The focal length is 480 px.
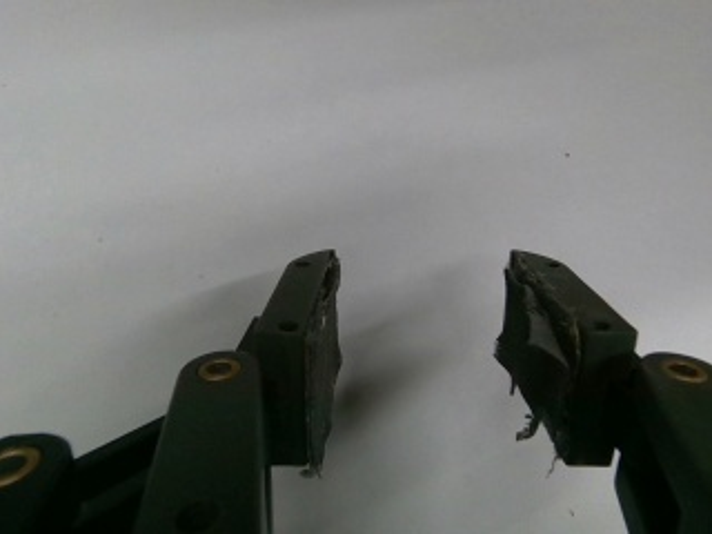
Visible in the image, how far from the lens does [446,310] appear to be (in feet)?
0.447

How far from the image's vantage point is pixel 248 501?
0.049 meters

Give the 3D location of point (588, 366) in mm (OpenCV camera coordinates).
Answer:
(36, 15, 73)

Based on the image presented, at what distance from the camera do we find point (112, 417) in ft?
0.377

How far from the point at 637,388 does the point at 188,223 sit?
11.4 cm

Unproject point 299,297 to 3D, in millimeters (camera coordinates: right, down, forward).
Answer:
(-9, 5, 81)

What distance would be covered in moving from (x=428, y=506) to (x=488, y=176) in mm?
99

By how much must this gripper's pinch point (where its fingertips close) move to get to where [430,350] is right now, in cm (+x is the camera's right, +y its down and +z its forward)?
(0.5, 1.5, 1.9)

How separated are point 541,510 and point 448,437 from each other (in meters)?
0.030

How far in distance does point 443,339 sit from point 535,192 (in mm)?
61

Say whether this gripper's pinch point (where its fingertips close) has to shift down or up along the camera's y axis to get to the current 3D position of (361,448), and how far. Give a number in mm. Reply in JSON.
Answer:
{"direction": "down", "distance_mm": 37}

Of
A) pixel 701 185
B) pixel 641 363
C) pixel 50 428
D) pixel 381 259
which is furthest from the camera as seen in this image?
pixel 701 185

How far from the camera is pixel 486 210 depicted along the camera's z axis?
0.493 feet

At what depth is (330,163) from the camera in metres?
0.149

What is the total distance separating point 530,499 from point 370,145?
11.1 centimetres

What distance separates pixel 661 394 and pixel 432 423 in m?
0.069

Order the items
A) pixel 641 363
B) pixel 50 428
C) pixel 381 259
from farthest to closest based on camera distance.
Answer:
pixel 381 259 → pixel 50 428 → pixel 641 363

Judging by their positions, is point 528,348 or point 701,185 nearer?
point 528,348

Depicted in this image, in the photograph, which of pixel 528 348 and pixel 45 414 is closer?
pixel 528 348

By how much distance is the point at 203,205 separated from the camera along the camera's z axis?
138 millimetres

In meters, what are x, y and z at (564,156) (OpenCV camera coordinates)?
(0.072, -0.038, 0.163)

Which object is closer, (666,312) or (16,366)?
(16,366)

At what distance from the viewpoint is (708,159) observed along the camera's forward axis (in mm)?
172

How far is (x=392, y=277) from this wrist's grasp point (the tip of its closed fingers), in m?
0.026

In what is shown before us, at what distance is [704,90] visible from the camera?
0.186m

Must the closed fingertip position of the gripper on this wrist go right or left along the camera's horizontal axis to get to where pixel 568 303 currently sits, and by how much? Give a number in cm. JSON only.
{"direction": "right", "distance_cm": 2.0}

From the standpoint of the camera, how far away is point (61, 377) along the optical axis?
4.59 inches
